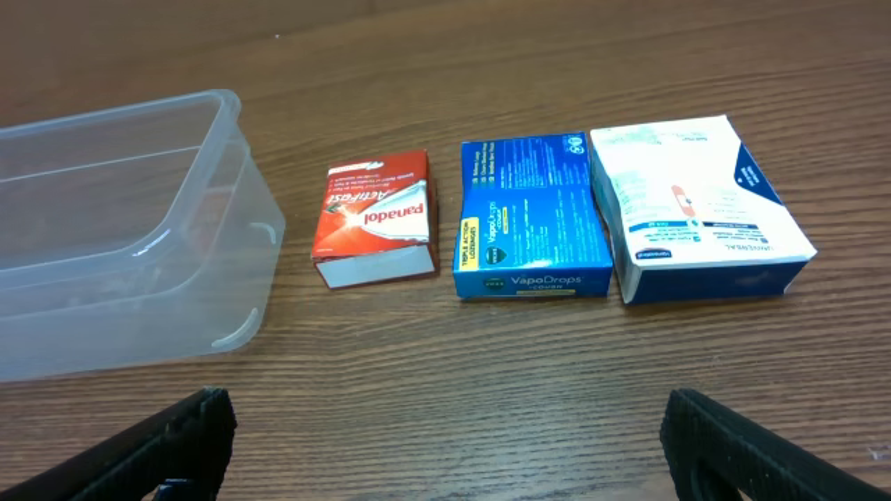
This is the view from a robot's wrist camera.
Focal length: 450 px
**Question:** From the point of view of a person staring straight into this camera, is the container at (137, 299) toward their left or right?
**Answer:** right

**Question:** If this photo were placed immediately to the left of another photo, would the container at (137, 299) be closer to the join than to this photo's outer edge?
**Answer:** no

